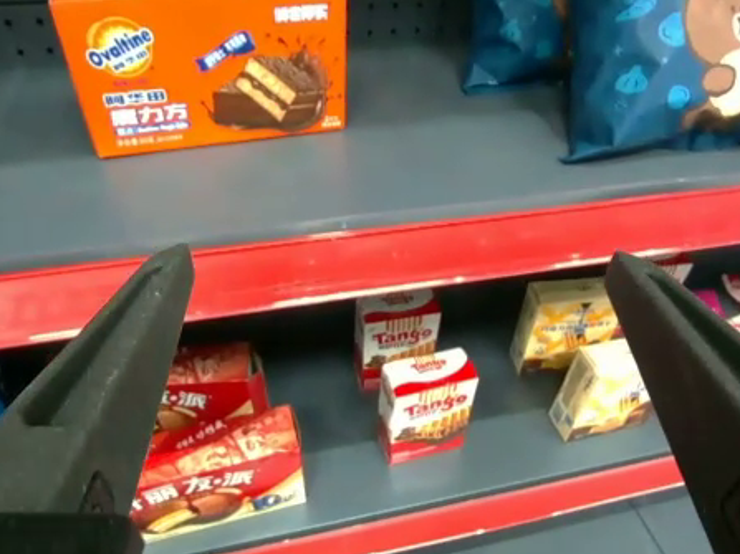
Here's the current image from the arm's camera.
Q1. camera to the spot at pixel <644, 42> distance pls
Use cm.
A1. 34.5 cm.

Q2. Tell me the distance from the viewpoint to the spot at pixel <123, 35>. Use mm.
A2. 331 mm.

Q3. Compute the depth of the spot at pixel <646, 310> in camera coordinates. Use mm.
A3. 107 mm.

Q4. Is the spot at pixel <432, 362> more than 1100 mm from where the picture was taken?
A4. No.

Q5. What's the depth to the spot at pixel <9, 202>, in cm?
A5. 33.9 cm.

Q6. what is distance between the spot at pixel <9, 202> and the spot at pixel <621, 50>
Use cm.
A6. 40.3 cm.

